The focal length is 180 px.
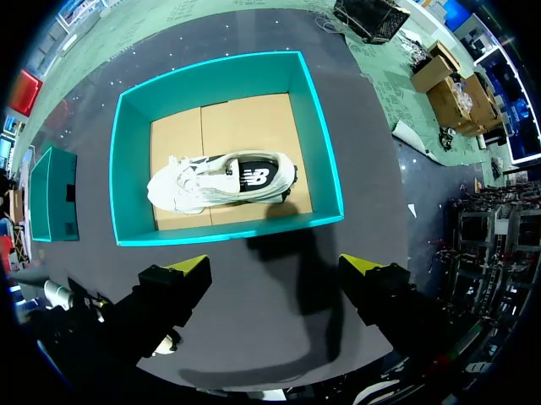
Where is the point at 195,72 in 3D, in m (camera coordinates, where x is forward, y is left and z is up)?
(0.252, 0.145, 0.225)

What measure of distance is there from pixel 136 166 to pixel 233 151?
22.2cm

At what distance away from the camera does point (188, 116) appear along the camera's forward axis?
0.361 metres

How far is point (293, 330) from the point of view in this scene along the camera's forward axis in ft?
1.146

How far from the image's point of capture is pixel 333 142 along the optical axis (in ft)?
1.272

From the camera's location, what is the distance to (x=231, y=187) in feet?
0.904

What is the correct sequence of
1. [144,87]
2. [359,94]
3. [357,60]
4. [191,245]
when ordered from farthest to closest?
1. [357,60]
2. [359,94]
3. [191,245]
4. [144,87]

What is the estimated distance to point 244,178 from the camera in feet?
1.042

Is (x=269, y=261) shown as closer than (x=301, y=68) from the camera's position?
No

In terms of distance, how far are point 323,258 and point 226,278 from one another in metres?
0.218

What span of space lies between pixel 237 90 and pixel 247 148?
13.6cm

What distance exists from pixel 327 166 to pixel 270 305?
1.053 ft

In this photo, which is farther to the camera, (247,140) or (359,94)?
(359,94)

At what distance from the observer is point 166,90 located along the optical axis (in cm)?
27.1

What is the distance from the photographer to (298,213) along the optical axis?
363 millimetres

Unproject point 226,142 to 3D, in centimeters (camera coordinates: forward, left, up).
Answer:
(36.6, 10.2, 11.2)

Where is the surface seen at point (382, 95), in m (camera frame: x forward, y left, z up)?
(1.260, -1.007, 0.918)

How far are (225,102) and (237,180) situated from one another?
0.733 feet

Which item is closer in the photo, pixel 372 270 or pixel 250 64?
pixel 372 270

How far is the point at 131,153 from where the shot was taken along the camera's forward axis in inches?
11.01

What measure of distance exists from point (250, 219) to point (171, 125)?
0.970 feet

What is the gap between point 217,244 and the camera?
0.354 m

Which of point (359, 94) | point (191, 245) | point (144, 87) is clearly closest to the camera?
point (144, 87)
